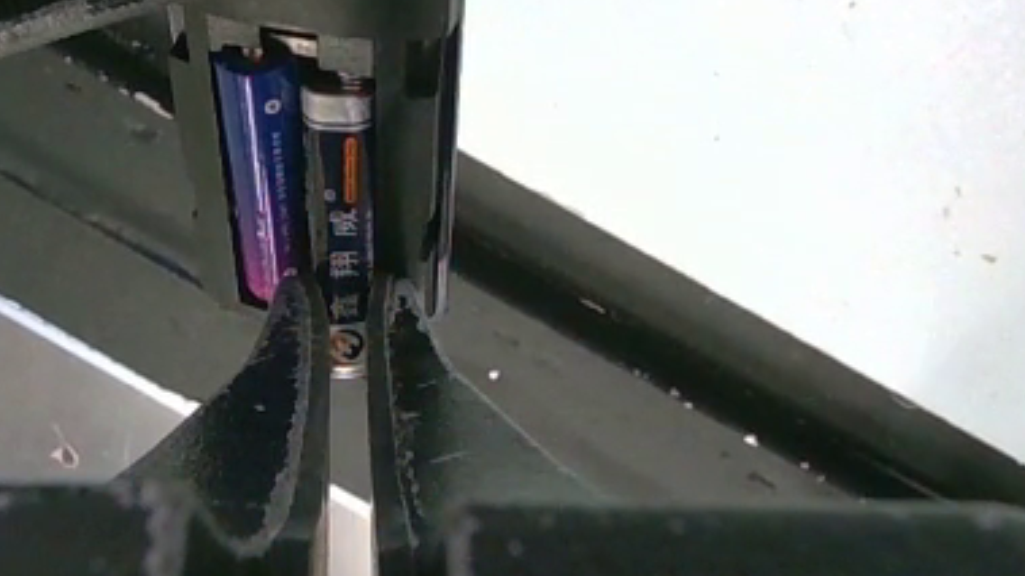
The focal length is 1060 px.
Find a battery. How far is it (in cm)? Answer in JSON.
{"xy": [258, 85], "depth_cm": 13.0}
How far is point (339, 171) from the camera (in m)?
0.136
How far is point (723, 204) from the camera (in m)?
0.332
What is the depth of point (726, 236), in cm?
33.7
